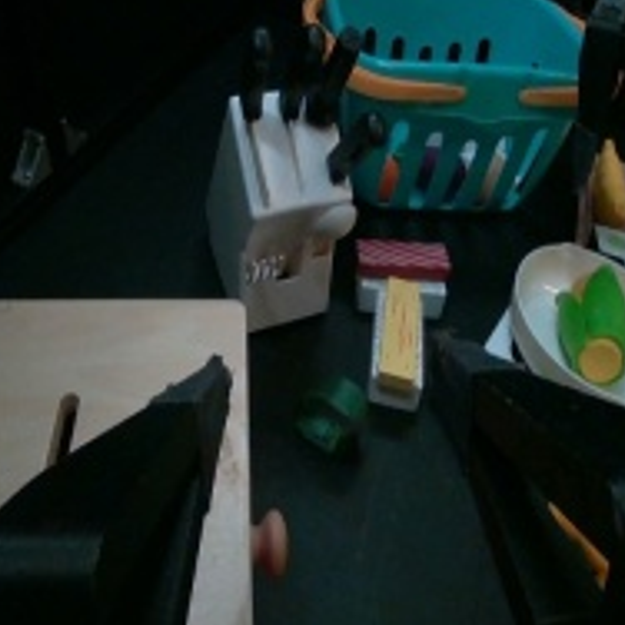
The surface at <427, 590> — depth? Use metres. 0.297m.
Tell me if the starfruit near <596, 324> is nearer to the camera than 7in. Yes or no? No.
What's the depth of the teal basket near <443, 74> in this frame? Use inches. 15.4in.
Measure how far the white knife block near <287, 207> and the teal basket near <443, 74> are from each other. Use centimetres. 16.2cm.
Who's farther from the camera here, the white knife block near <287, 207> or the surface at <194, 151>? The surface at <194, 151>.
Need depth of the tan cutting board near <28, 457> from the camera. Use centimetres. 20.7cm.
